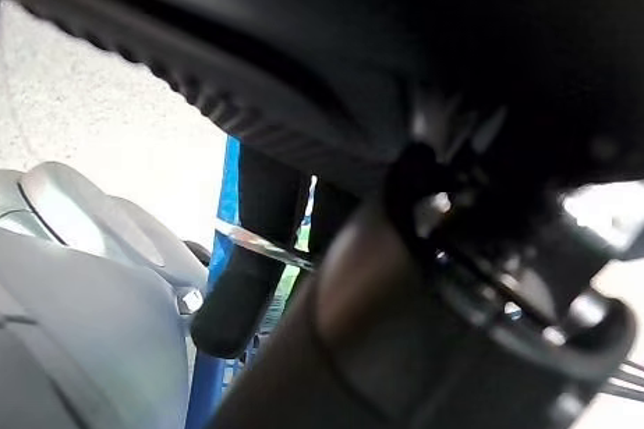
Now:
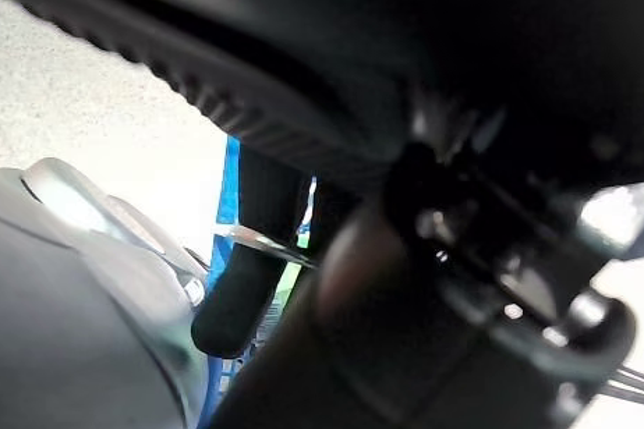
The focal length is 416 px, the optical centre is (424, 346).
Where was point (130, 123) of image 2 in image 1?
[150, 113]
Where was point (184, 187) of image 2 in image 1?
[200, 182]
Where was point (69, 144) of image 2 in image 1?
[87, 130]
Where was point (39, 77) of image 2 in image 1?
[62, 59]
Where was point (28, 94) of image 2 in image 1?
[50, 76]
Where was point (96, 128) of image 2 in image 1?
[116, 116]
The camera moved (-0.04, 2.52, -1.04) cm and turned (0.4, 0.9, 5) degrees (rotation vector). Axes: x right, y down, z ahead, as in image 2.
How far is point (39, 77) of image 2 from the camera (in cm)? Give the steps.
Same point in image 1: (62, 59)
Lens distortion: too large to triangulate
Estimated depth ~ 45.0 cm
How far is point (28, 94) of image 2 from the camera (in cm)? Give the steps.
Same point in image 1: (50, 76)
Lens distortion: too large to triangulate
Estimated depth ~ 44.7 cm
